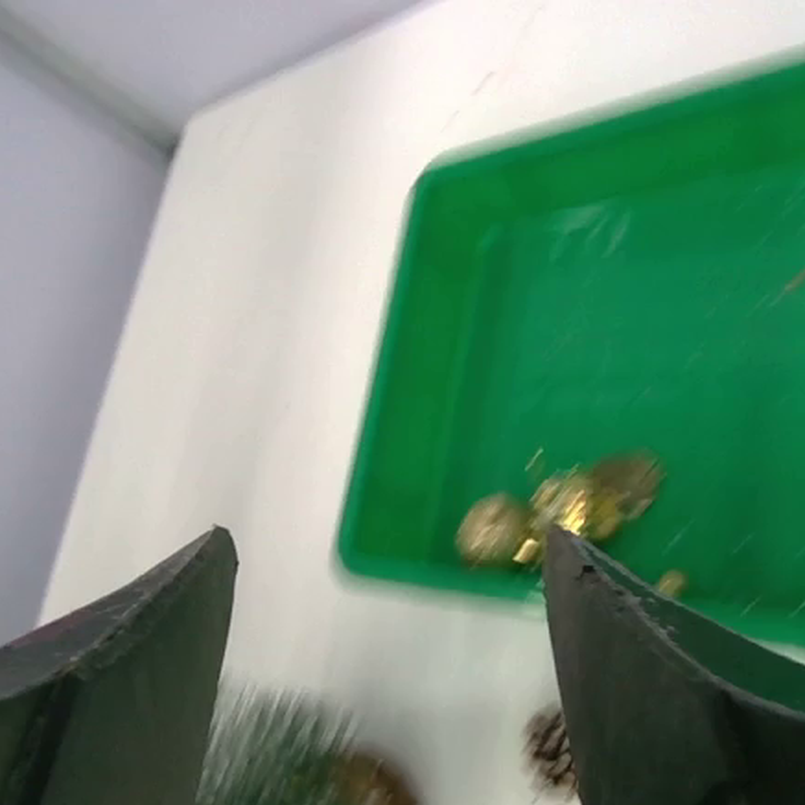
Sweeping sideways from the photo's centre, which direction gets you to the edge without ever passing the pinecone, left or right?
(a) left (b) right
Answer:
a
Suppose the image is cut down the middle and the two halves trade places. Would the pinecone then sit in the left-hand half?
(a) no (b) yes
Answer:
b
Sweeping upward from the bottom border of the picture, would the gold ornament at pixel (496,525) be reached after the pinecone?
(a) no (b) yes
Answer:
b
